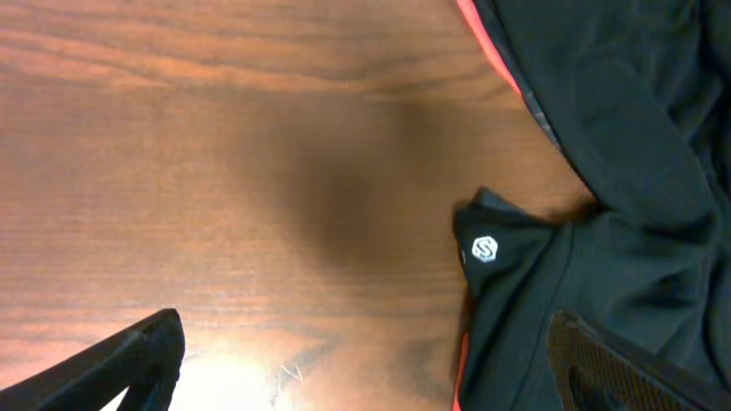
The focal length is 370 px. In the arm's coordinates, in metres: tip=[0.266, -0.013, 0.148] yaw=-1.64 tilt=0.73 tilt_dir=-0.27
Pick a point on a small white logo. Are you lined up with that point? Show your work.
Small white logo: at (486, 250)
Where the gripper would land if it went straight down: (320, 321)
Error right in the image ≈ 0.116 m
Error up in the image ≈ 0.050 m
Image right, in the arm's axes = (cos(yaw), sin(yaw)) = (cos(-1.64), sin(-1.64)) = (-0.069, -0.998)
Image up, in the arm's axes = (-sin(yaw), cos(yaw)) = (0.998, -0.069)
Move = error right · image right + error up · image up = 0.116 · (-0.069, -0.998) + 0.050 · (0.998, -0.069) = (0.042, -0.119) m
New position = tip + move = (0.266, -0.013) + (0.042, -0.119) = (0.308, -0.132) m
Distance to move = √(0.042² + (-0.119)²) = 0.126 m
Lined up (within 0.02 m)? 0.126 ≥ 0.02, so no
